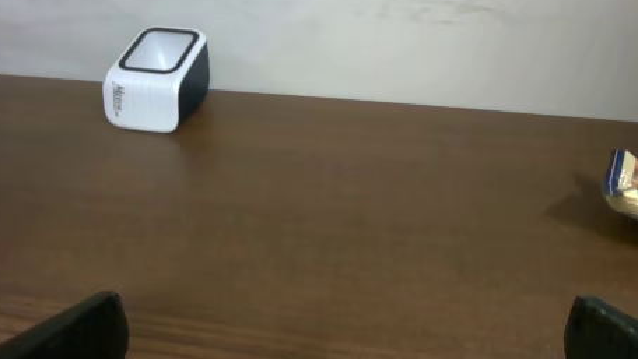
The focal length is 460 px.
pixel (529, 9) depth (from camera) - 0.534 m
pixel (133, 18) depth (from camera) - 0.603 m
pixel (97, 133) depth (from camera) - 0.528 m
